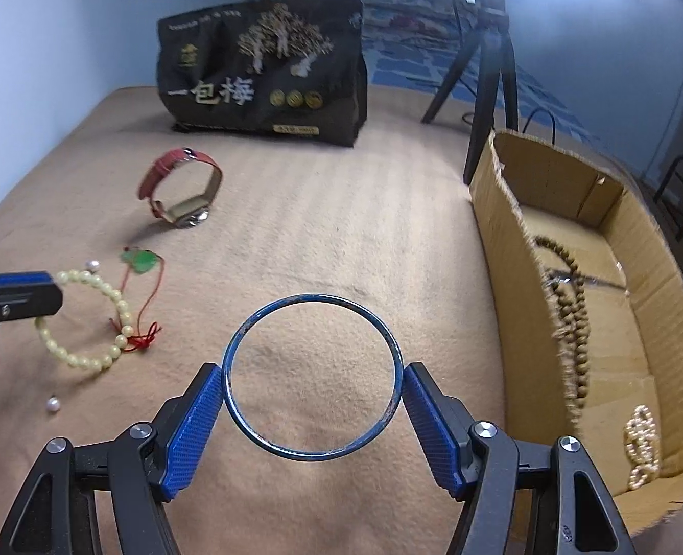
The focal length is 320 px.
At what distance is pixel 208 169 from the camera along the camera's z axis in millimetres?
260

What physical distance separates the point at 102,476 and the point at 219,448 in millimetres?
81

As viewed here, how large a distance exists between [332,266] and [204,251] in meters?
0.087

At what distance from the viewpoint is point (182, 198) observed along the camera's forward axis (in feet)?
0.765

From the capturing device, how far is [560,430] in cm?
8.3

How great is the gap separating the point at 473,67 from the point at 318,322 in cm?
89.8

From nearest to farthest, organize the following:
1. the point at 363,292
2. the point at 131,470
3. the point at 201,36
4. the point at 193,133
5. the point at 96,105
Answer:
the point at 131,470, the point at 363,292, the point at 201,36, the point at 193,133, the point at 96,105

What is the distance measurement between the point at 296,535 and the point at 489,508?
99 millimetres

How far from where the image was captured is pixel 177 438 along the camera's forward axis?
0.218ft

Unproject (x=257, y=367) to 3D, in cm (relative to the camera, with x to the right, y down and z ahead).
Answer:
(-4.2, 4.6, 15.1)

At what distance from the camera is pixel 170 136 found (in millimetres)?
307

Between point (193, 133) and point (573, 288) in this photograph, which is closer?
point (573, 288)

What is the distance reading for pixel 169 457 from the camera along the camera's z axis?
6.0cm

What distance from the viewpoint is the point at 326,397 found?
5.67 inches

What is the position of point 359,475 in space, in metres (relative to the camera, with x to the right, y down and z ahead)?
(0.010, 0.089, 0.122)

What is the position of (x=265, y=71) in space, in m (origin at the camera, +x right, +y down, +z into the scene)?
(-0.070, -0.204, 0.254)

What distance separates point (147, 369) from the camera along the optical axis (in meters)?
0.143

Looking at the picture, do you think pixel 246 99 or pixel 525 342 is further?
pixel 246 99

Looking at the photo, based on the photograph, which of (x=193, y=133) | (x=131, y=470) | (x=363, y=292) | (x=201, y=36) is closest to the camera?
(x=131, y=470)

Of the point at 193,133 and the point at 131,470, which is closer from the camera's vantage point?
the point at 131,470

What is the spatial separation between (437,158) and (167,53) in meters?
0.322

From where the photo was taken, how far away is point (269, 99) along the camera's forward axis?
0.884 feet

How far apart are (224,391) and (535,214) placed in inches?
10.71
